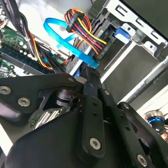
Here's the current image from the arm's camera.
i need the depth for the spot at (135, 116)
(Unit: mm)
~107 millimetres
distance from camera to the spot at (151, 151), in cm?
~9.0 centimetres
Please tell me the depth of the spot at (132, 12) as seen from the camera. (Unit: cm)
~13.2 centimetres
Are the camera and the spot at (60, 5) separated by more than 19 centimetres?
yep
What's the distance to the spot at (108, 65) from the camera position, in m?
~0.182 metres
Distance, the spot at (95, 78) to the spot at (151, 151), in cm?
~7.7 centimetres
